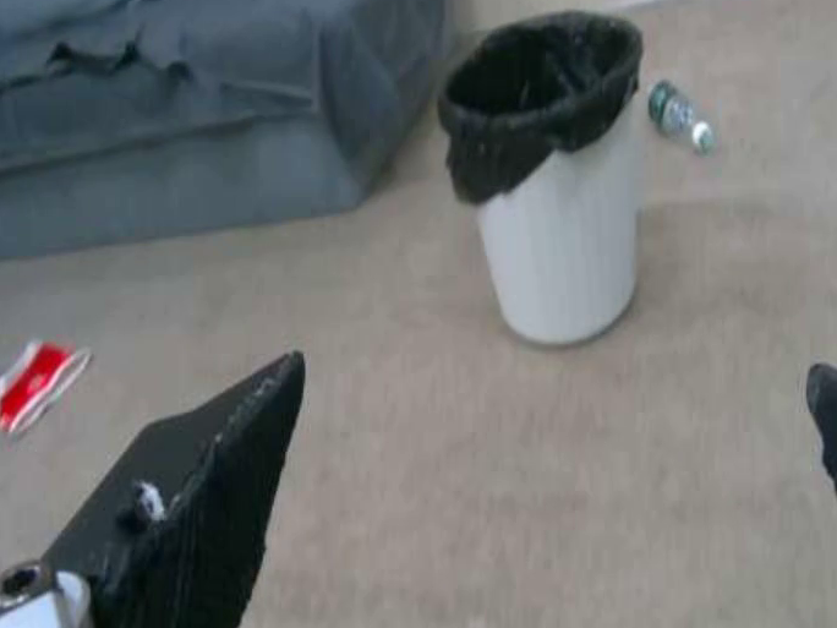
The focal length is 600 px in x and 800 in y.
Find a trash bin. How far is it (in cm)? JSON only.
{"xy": [537, 118], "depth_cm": 64.2}
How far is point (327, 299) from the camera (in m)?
1.048
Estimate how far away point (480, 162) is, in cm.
70.6
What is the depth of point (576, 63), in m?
0.817
